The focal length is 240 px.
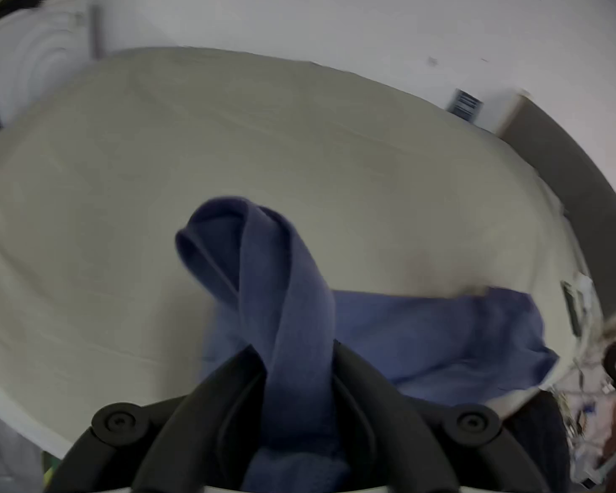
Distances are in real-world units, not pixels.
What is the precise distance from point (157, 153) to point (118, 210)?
4.54 inches

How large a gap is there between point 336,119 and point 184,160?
0.356m

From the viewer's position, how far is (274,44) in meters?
0.738

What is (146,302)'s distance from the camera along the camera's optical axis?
0.624 feet

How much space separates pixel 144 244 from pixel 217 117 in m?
0.284

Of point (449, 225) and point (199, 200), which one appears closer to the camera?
point (199, 200)

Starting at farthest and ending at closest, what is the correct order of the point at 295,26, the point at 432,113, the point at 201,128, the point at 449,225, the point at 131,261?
the point at 432,113 > the point at 295,26 > the point at 449,225 > the point at 201,128 > the point at 131,261

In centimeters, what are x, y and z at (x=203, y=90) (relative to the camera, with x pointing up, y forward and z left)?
(35.3, 43.0, 23.7)

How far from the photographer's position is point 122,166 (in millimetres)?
258

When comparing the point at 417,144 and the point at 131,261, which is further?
the point at 417,144

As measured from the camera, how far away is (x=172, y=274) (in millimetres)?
214

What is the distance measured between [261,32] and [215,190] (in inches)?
35.15

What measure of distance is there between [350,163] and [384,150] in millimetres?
131

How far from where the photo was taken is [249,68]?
1.925 ft

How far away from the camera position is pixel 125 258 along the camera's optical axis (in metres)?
0.203

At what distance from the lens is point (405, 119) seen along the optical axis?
2.159ft

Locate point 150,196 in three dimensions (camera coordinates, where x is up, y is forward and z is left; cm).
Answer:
(5.9, 25.0, 19.6)

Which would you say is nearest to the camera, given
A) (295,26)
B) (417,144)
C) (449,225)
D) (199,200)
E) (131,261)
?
(131,261)

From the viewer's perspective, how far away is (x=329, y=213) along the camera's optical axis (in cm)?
31.9

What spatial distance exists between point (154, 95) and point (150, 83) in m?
0.086

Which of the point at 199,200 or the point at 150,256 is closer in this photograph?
the point at 150,256

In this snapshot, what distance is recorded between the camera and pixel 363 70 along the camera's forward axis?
83.6 cm

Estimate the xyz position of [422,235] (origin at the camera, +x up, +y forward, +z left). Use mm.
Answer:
(14, 354, -182)
